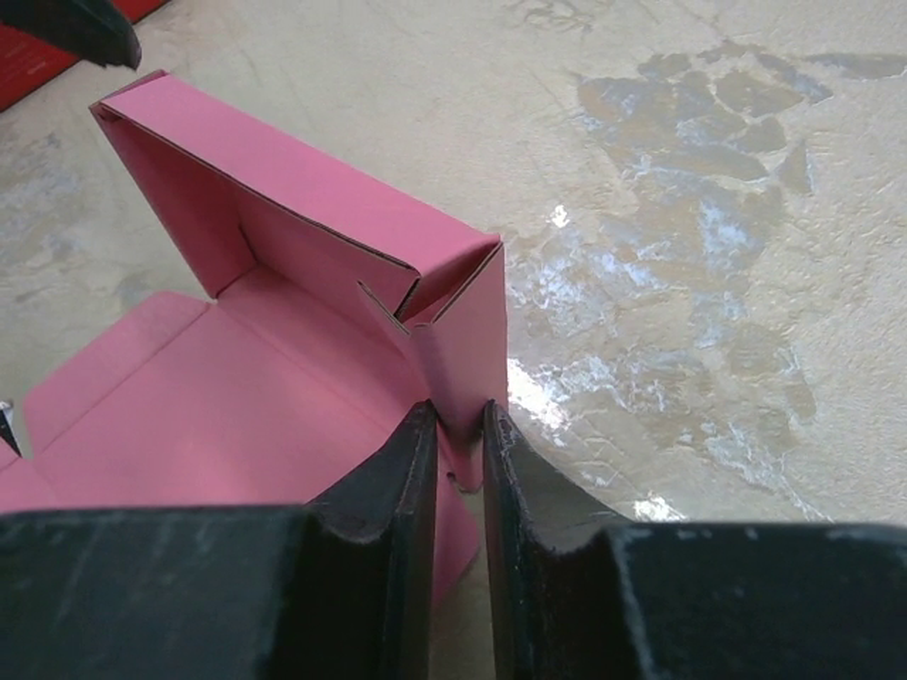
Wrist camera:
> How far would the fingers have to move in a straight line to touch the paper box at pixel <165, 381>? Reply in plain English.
That's about 119 mm.
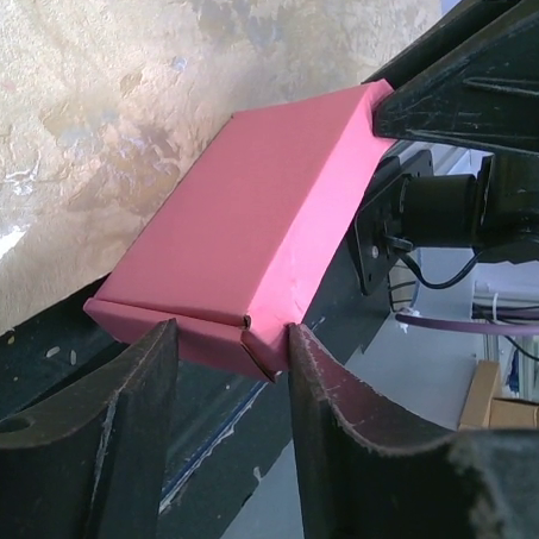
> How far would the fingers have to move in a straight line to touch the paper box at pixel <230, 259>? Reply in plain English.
That's about 25 mm.
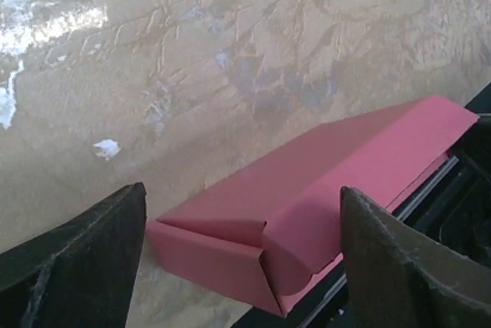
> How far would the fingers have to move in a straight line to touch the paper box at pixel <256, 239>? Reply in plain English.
That's about 22 mm.
